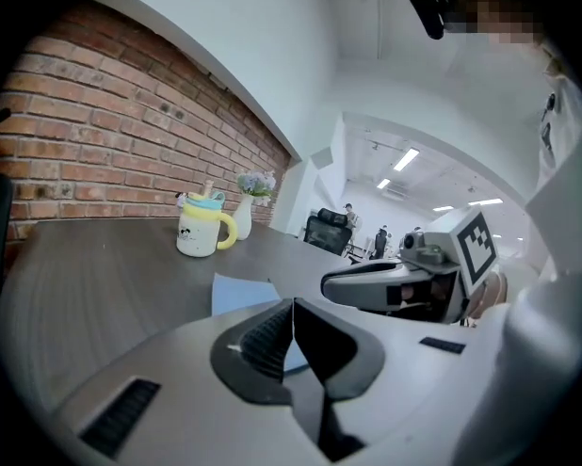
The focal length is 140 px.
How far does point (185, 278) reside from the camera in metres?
0.267

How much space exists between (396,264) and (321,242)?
1.487m

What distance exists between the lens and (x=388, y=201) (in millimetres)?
4708

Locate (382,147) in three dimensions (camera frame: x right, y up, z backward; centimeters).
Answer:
(235.8, 220.1, -292.8)

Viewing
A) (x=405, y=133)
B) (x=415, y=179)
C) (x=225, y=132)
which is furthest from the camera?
(x=415, y=179)

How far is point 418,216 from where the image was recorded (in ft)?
14.188

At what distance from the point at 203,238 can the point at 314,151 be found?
1.331 metres

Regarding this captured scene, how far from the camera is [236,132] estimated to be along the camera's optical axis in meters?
0.698

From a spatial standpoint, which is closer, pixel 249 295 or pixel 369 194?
pixel 249 295

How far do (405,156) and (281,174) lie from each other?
312.7 centimetres

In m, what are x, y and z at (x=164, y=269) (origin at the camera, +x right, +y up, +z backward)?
(-0.290, -0.085, -0.256)

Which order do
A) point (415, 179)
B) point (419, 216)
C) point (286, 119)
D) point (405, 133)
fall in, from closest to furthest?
point (286, 119), point (405, 133), point (415, 179), point (419, 216)

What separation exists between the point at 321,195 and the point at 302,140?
2.175 m

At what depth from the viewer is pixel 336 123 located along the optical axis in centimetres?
119.2

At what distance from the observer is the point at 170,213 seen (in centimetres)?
54.5

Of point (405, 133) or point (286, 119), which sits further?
point (405, 133)

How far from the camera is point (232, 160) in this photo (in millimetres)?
766

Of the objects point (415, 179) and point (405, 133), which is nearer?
point (405, 133)

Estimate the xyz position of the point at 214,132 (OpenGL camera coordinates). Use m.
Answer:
(-0.391, 0.514, -0.578)

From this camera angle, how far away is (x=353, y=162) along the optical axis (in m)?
4.392

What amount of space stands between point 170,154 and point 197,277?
54.3cm

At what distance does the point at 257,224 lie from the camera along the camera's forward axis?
1057mm

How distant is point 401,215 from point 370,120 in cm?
476.9
